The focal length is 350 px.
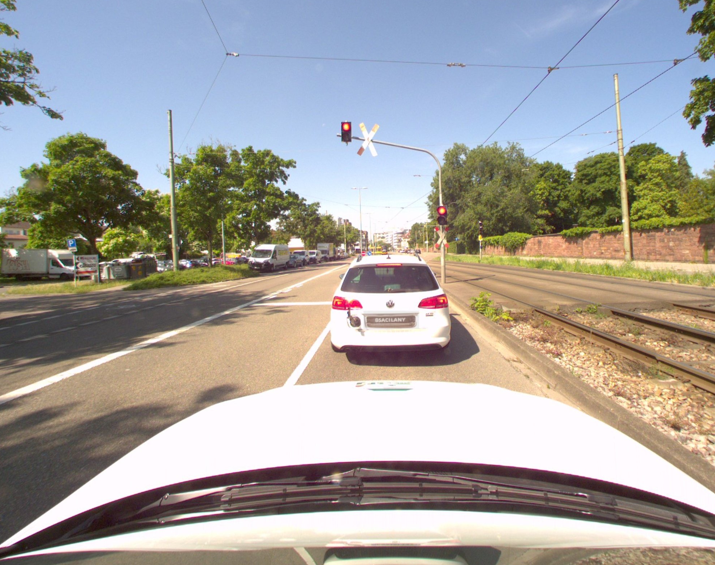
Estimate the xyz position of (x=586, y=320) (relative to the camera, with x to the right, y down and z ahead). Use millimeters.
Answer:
(4503, 718, 6685)

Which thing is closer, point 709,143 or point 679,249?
point 709,143

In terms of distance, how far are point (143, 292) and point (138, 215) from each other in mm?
13494

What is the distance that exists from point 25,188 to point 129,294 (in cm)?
1216

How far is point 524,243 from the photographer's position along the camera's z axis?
34874 millimetres

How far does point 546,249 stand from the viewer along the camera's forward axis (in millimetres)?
30440

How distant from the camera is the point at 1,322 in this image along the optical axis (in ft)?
36.7

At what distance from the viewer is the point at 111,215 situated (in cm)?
2730

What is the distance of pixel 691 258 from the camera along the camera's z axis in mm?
15493

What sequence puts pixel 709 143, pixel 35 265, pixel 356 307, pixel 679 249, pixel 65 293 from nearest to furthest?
pixel 356 307 < pixel 709 143 < pixel 679 249 < pixel 65 293 < pixel 35 265

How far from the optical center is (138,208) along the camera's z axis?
26.4 meters

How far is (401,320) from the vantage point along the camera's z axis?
4.59m

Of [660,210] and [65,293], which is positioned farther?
[660,210]

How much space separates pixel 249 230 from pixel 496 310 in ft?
108

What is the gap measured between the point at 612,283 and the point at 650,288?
146 cm

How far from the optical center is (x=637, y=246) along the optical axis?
62.5 feet

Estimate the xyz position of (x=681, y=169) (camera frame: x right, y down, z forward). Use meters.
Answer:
(68.21, -23.40, 67.47)

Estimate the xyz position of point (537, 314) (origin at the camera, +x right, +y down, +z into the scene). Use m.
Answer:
(3.89, 0.66, 7.40)

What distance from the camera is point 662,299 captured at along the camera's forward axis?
305 inches

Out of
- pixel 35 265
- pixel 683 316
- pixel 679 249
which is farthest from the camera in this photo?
pixel 35 265

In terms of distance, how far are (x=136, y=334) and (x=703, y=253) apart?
21601mm

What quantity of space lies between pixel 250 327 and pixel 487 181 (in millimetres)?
57362
